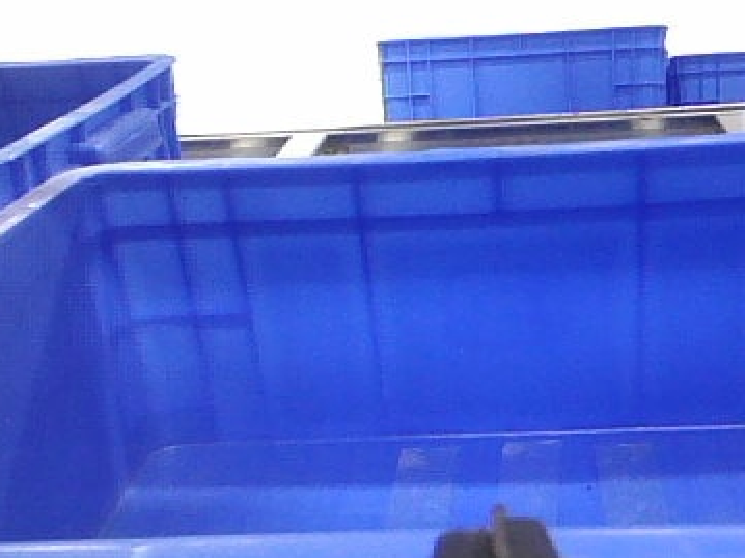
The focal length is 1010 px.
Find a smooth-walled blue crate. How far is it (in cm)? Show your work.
Location: (596, 67)
Endpoints: (383, 82), (667, 65)
Size in the image = sqrt((667 - 383)**2 + (82 - 65)**2) = 285 px
Actual size ~ 39.4 cm
Distance = focal length * actual size / size in the image = 1010 * 39.4 / 285 = 139.6 cm
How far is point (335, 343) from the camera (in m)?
0.52
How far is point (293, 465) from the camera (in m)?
0.53
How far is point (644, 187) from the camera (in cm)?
48.3
